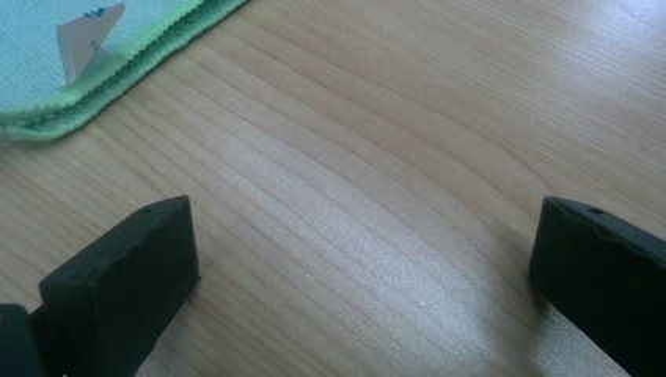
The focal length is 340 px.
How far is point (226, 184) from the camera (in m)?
0.109
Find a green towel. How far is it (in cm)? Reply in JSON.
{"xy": [47, 109], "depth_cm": 11.1}
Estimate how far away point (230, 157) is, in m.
0.114
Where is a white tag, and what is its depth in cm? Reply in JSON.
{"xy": [82, 33], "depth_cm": 10.0}
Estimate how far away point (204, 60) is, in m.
0.133
